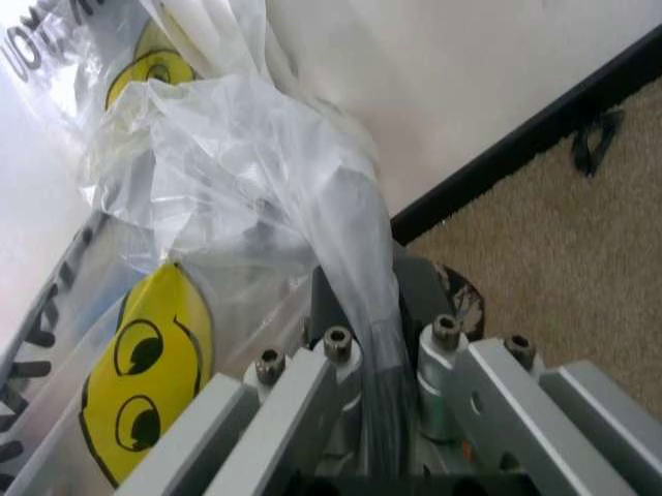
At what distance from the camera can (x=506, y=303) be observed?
415 mm

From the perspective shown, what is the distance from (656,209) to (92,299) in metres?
0.505

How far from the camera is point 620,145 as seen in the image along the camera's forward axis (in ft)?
1.310

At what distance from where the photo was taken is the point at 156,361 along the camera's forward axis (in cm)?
14.2

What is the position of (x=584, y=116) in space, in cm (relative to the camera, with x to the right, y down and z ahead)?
(33.1, -12.9, 42.5)

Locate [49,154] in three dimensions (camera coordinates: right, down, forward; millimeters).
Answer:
(-361, -94, 433)

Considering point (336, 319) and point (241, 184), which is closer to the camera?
point (336, 319)

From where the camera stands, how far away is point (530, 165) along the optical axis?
1.509ft

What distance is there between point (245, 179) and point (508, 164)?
44.8 cm

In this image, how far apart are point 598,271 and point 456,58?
0.238 m

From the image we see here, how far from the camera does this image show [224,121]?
4.88 inches

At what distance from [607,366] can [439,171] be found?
25.3 cm

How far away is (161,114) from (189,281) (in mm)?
54

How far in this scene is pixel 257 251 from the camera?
0.441 feet

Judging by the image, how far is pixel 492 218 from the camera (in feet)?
1.542

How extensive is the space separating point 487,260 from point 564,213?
0.098 m

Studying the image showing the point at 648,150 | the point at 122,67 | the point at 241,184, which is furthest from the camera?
the point at 648,150

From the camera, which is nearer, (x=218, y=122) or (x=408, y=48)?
(x=218, y=122)

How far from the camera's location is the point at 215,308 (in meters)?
0.151

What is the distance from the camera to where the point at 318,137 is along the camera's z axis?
109 millimetres

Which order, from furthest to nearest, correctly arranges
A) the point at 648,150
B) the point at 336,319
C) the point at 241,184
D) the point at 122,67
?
the point at 648,150 > the point at 122,67 > the point at 241,184 > the point at 336,319

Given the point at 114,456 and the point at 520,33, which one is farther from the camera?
the point at 520,33

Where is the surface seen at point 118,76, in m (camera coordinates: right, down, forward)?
(-0.207, -0.130, 0.331)
